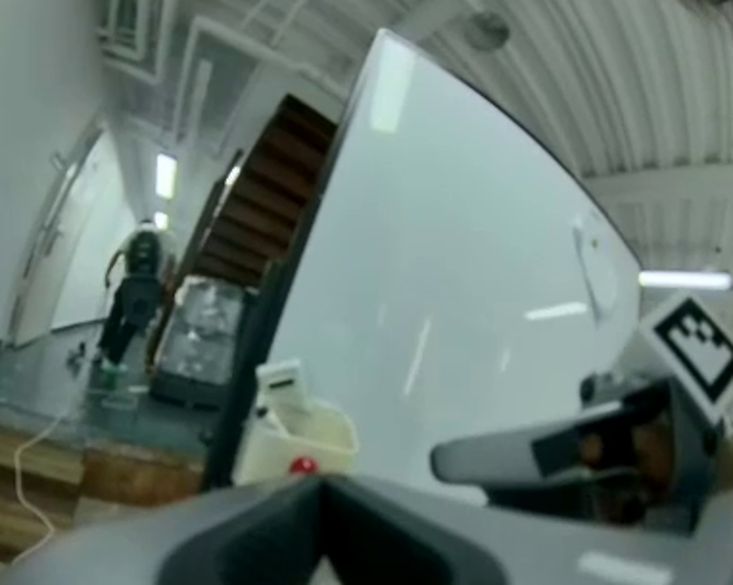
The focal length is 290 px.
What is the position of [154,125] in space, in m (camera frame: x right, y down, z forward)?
(-1.985, -1.724, 2.221)

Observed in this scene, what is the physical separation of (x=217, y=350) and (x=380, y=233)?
7.095 feet

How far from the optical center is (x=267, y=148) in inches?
90.77

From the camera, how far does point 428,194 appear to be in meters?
0.51

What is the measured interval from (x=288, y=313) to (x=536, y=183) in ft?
2.16

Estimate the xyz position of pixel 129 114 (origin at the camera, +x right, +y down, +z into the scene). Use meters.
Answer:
(-2.165, -1.818, 2.037)

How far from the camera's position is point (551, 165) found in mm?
709

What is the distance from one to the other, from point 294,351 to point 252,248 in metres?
2.83

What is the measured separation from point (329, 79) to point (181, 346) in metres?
2.23

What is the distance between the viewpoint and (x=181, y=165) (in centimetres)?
282.0

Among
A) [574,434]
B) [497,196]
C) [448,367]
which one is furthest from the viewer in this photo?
[497,196]

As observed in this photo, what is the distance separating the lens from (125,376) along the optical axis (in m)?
1.89

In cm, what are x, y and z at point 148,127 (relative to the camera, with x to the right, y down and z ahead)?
(-204.4, -171.1, 220.6)

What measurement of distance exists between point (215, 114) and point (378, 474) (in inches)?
110.60

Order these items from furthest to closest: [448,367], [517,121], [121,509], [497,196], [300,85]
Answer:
[300,85], [121,509], [517,121], [497,196], [448,367]

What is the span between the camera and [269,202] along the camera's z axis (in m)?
2.61

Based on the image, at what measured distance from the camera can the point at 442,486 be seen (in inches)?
17.78

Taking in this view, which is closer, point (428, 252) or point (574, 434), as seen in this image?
point (574, 434)

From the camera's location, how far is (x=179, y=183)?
124.78 inches

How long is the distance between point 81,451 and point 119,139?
304.5 centimetres

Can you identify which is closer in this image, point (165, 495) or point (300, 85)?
point (165, 495)

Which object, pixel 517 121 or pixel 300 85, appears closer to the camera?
pixel 517 121

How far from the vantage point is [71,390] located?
1.25 metres
